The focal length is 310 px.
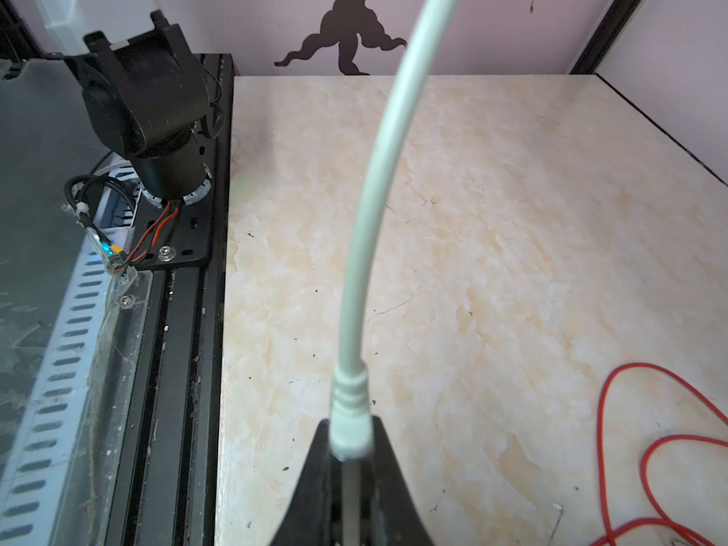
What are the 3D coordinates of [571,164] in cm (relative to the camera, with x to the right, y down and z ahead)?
(30.0, -15.0, 45.5)

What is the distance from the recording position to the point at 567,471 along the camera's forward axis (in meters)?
0.247

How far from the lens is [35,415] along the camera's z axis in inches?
8.34

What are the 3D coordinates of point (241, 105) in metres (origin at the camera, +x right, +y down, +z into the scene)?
(-0.181, -0.232, 0.435)

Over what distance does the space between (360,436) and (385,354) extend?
0.199 meters

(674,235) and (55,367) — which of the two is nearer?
(55,367)

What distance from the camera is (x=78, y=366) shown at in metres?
0.231

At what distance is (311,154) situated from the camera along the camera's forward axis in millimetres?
398

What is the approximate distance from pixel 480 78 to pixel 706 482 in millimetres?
578

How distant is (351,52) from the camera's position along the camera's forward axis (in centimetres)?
55.3

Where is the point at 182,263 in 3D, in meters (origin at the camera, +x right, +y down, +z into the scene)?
(-0.173, -0.009, 0.283)

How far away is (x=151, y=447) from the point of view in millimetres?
217

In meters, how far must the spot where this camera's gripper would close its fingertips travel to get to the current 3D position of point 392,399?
0.169

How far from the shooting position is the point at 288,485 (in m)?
0.217

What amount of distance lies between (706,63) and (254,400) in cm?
79.8

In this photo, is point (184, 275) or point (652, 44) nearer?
point (184, 275)

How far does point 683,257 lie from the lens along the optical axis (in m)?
0.383

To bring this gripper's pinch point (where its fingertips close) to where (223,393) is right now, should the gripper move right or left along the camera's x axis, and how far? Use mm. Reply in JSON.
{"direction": "left", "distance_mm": 105}

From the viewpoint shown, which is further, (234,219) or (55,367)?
(234,219)

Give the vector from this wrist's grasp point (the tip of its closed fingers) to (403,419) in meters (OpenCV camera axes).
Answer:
(0.036, 0.061, 0.153)

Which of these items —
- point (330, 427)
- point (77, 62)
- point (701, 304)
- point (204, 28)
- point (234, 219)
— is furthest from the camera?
point (204, 28)

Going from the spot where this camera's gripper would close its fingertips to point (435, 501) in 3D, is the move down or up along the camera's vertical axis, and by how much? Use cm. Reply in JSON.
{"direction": "down", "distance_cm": 10.3}

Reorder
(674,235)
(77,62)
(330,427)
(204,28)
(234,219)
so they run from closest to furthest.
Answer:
1. (330,427)
2. (77,62)
3. (234,219)
4. (674,235)
5. (204,28)

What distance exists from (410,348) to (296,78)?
0.446 meters

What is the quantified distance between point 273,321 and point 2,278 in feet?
0.795

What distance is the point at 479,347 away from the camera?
0.947ft

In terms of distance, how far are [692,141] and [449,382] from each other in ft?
2.043
